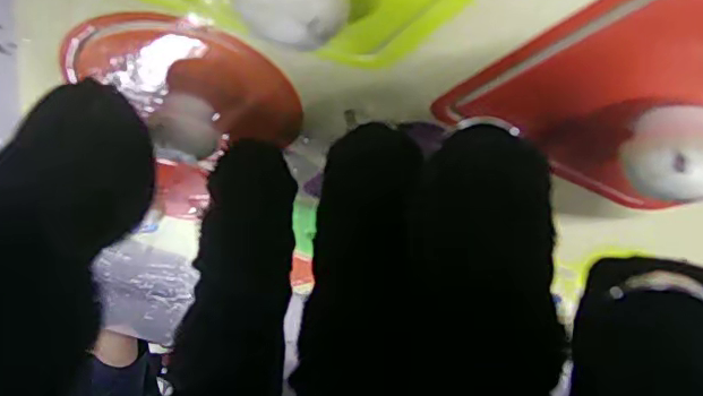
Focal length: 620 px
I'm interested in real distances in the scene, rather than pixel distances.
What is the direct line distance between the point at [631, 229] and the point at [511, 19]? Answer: roughly 6.5 cm
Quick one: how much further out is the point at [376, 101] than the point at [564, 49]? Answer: My estimate is 2.0 cm.
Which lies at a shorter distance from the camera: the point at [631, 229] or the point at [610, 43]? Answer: The point at [610, 43], it seems.
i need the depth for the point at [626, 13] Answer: Estimated at 7.5 cm.
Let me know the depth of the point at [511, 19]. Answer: 7.9 cm, roughly.
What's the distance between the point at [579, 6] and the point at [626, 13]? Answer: 0.5 cm or so.
